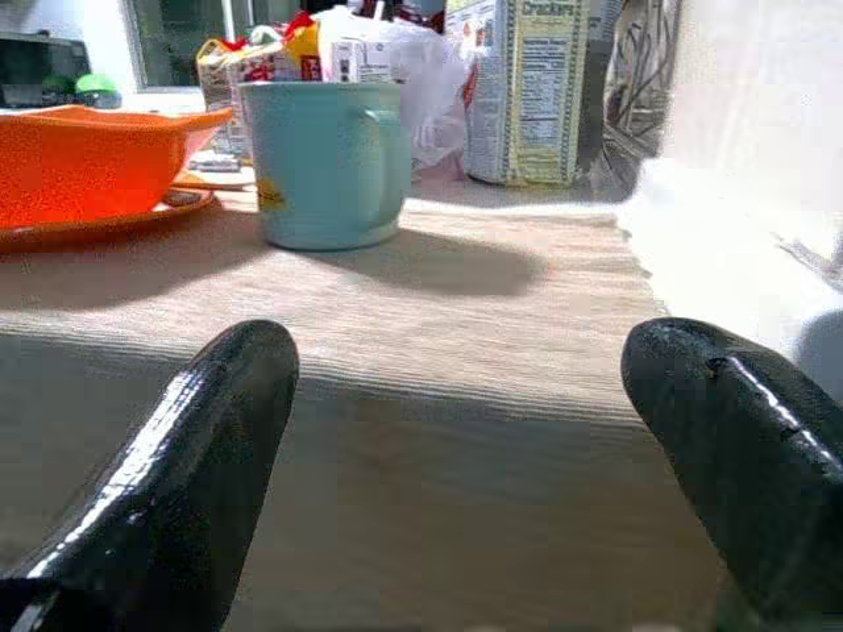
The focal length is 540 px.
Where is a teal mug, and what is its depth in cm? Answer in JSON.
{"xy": [329, 141], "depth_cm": 24.9}
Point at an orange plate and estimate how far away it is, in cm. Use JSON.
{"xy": [33, 233], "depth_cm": 24.6}
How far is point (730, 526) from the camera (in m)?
0.07
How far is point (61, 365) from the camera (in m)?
0.18
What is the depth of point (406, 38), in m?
0.42
